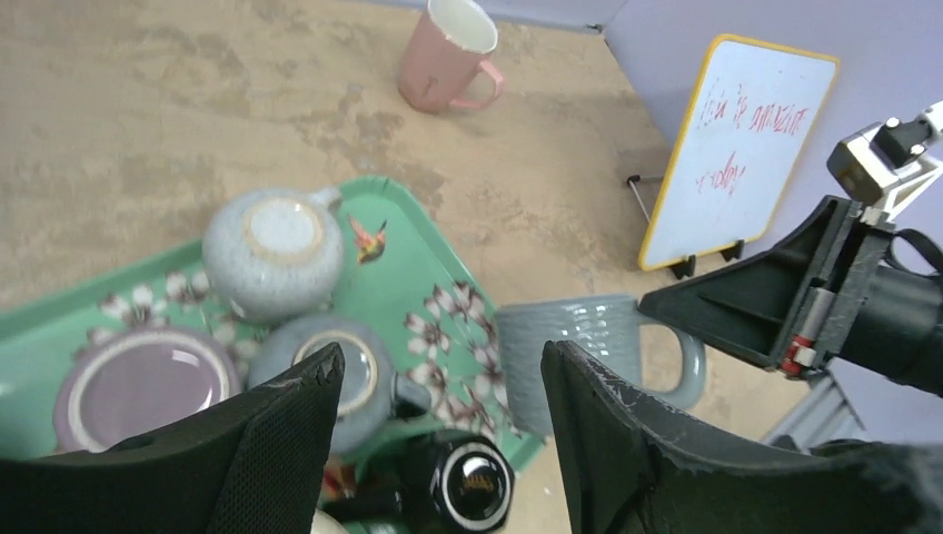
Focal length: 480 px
- Sweeping your gaze down the frame from its upper edge, which would you notice first, the speckled pale mug at (273, 239) or the grey mug at (601, 322)?
= the speckled pale mug
- If a laser pointer's dot moved from the speckled pale mug at (273, 239) to the grey mug at (601, 322) on a screen displaying this picture, would it travel left or right?
= right
- Sweeping your eyes right to left across the picture, which one do you see second, the grey mug at (601, 322) or the speckled pale mug at (273, 239)?
= the speckled pale mug
